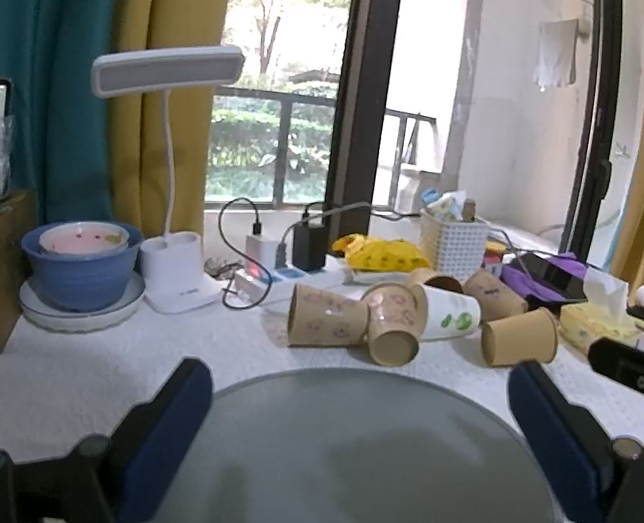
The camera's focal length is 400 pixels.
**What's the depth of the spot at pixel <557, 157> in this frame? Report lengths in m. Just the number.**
1.240

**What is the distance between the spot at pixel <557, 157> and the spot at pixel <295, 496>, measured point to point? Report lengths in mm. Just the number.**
1438

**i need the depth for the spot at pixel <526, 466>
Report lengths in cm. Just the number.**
27.6

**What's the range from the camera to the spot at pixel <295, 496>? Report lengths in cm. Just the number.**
24.8

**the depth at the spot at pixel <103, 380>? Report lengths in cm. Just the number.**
33.5

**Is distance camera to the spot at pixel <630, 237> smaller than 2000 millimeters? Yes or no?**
Yes

